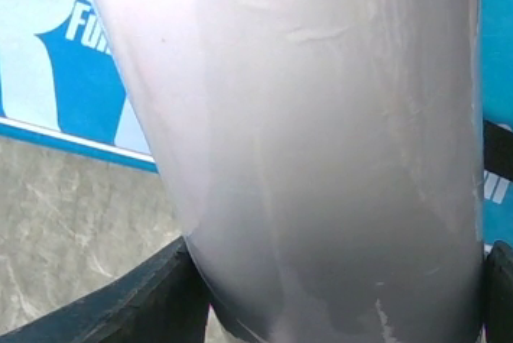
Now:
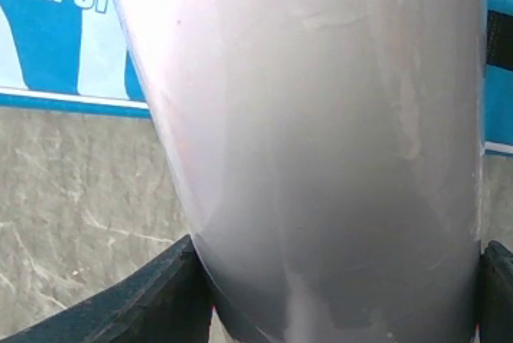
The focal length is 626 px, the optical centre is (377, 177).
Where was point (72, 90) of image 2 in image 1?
[108, 140]
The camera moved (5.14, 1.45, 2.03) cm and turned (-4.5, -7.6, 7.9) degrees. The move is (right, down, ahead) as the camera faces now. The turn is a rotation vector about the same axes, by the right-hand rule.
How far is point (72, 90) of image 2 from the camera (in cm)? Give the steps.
Match in image 1: (108, 140)
Lens distortion: small
Corrected for the turn = (108, 140) rotated by (4.5, 7.6, -7.9) degrees = (195, 124)
Shift in x = 195 - 72 = 123 px
Pixels from centre = 195 - 377 = -182 px
Depth = (focal length · move right - pixels from centre · move ahead) / shift = (626 · 5.14 - (-182) · 2.03) / 123 = (3217.64 - (-369.46)) / 123 = 3587.1 / 123 = 29.2 cm
